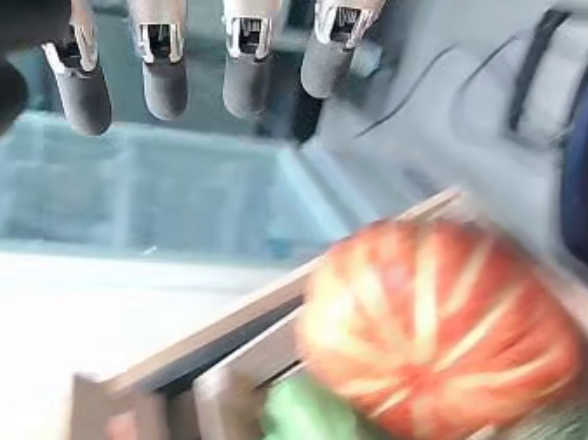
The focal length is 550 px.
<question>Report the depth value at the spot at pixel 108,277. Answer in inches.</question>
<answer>Approx. 32.8 inches.</answer>
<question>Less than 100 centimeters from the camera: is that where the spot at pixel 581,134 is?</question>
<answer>Yes.</answer>
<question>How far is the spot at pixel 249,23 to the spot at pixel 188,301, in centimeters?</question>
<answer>Approx. 73.9 centimeters.</answer>
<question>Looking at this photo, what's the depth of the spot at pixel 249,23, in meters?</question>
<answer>Approx. 0.152 meters.</answer>
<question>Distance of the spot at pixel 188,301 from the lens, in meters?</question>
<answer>Approx. 0.851 meters.</answer>
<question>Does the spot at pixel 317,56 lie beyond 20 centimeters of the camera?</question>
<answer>No.</answer>
